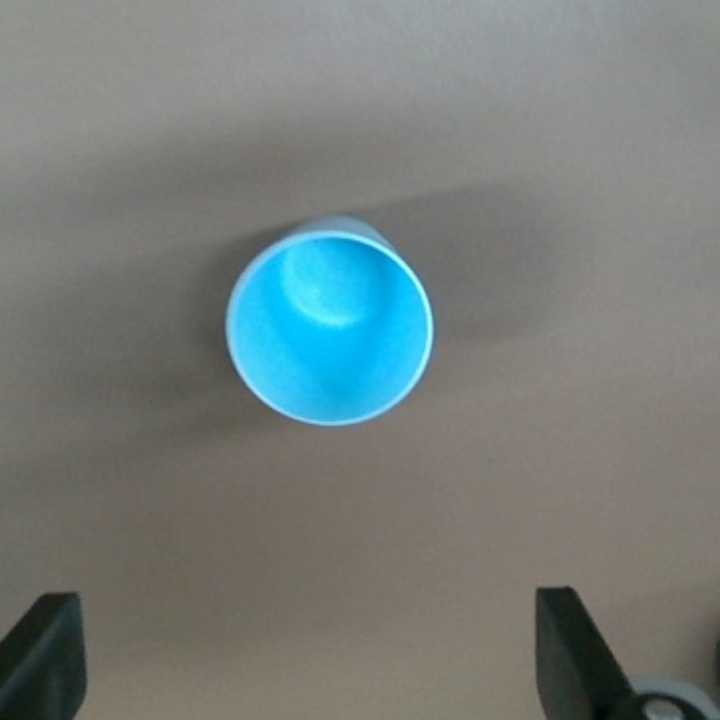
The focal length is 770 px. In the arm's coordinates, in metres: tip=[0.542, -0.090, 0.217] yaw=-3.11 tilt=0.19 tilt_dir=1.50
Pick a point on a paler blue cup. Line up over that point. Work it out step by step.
Paler blue cup: pixel (329, 317)
Going straight down, the gripper lands at: (344, 311)
Error right in the picture: about -0.007 m
Error up in the picture: about -0.003 m
Picture right, in the arm's axes = (cos(yaw), sin(yaw)) = (cos(-3.11), sin(-3.11)) = (-1.000, -0.032)
Picture up, in the arm's axes = (-sin(yaw), cos(yaw)) = (0.032, -1.000)
Move = error right * picture right + error up * picture up = -0.007 * (-1.000, -0.032) + (-0.003) * (0.032, -1.000) = (0.007, 0.003) m
Goal = tip + move = (0.542, -0.090) + (0.007, 0.003) = (0.549, -0.087) m
Length of the move = sqrt(0.007^2 + 0.003^2) = 0.008 m
Already lined up (within 0.02 m)? 0.008 < 0.02, so yes
